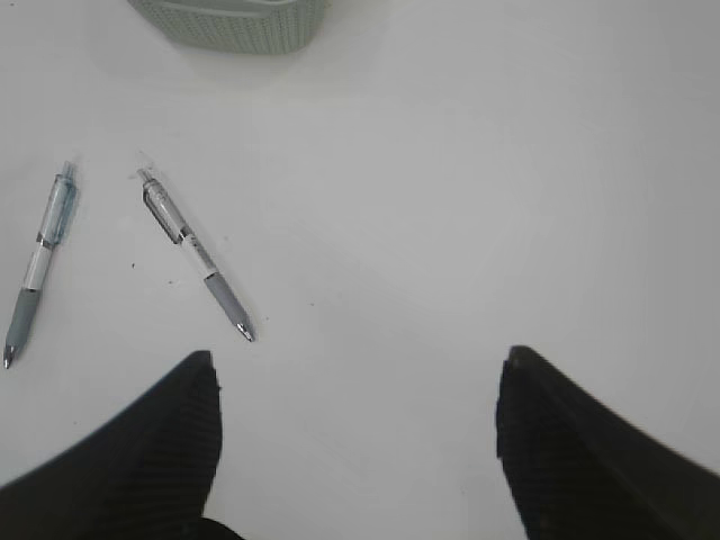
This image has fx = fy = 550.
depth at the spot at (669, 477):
7 cm
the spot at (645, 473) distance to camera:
7 cm
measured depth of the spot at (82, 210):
40 cm
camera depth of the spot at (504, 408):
12 cm
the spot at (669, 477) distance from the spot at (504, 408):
5 cm
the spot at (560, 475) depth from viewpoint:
9 cm
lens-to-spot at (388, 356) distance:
40 cm
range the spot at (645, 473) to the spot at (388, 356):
33 cm
